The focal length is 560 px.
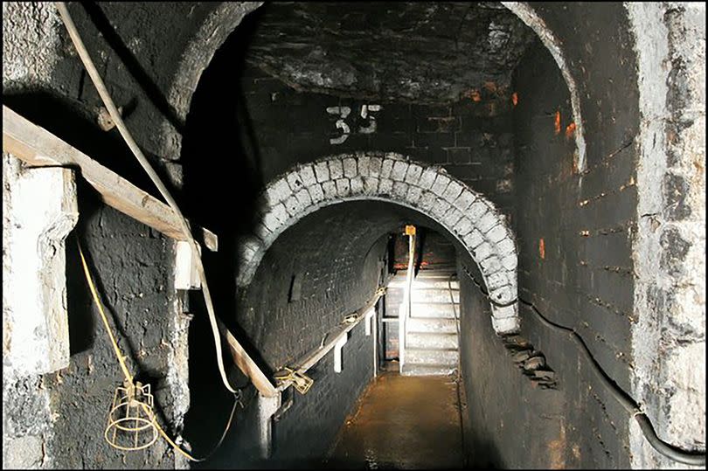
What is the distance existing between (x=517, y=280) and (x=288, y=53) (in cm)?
248

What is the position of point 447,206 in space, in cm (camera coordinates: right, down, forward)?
(77, -24, 458)

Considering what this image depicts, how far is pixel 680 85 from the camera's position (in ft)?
4.99

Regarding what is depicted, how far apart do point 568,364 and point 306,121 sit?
2746mm

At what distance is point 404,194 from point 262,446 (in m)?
2.42

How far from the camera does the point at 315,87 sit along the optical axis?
4.53 metres

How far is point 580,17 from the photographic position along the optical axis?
2.17 meters

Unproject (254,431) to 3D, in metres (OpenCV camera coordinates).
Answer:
(-0.80, 1.59, 4.55)

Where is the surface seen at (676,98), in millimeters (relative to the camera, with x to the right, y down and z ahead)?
(883, -376, 1542)

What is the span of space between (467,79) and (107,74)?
9.66 feet

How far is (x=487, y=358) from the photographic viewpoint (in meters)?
5.41

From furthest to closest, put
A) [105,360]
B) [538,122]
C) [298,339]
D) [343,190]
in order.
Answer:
[298,339] → [343,190] → [538,122] → [105,360]

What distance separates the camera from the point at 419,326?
41.6ft

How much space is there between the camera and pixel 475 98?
15.1 ft

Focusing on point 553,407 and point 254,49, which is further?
point 254,49

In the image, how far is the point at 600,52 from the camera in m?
2.12

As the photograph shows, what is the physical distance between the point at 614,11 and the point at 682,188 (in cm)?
69

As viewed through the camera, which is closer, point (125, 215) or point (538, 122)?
point (125, 215)

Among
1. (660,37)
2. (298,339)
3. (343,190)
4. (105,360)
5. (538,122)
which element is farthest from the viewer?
(298,339)

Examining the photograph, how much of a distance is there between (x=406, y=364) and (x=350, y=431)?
14.1 ft

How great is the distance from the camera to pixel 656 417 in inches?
66.1

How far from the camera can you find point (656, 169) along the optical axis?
1.66 metres

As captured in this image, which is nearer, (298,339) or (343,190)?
(343,190)
